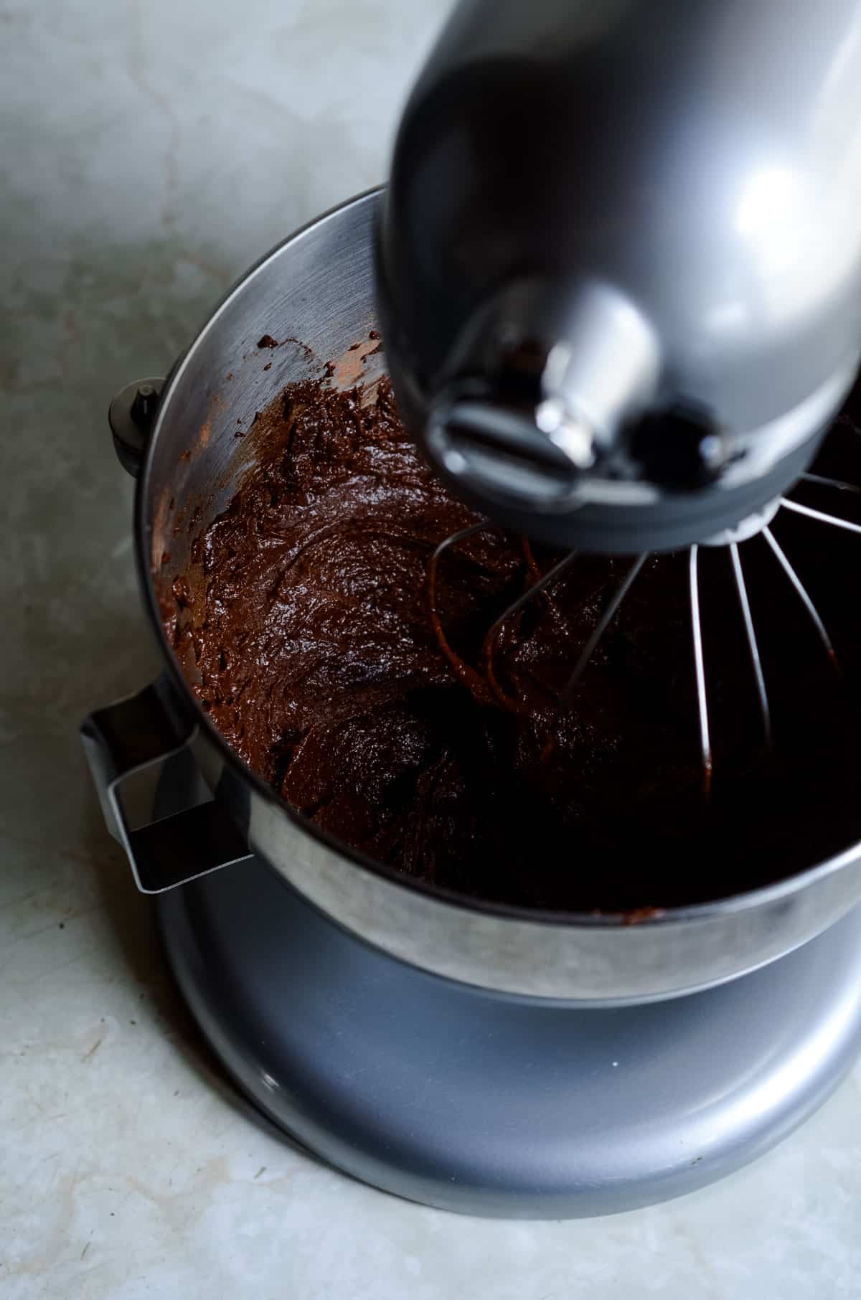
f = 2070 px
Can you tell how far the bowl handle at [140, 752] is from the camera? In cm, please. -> 62.3 cm
